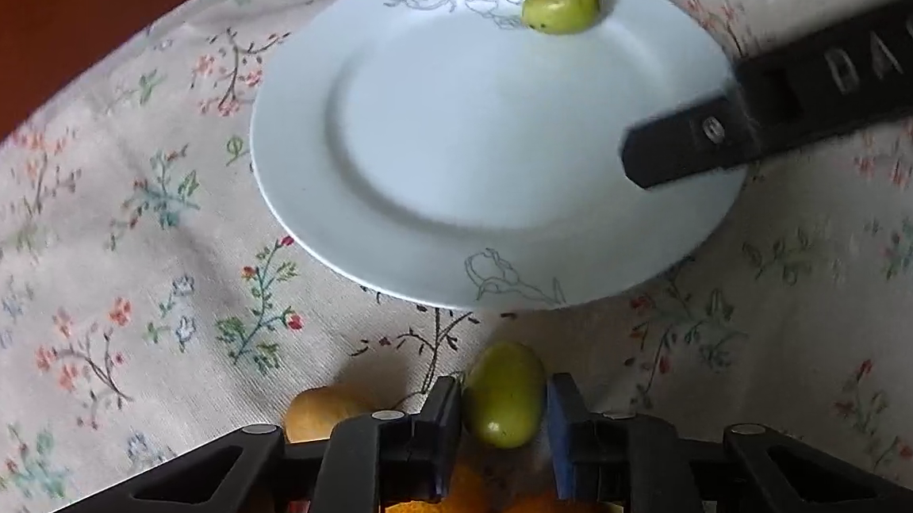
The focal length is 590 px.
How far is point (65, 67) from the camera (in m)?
0.238
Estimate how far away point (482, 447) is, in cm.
16.6
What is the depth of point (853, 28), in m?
0.078
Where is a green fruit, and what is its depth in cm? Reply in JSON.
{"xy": [505, 384], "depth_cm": 14.3}
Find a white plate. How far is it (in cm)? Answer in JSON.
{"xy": [435, 148], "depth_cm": 22.7}
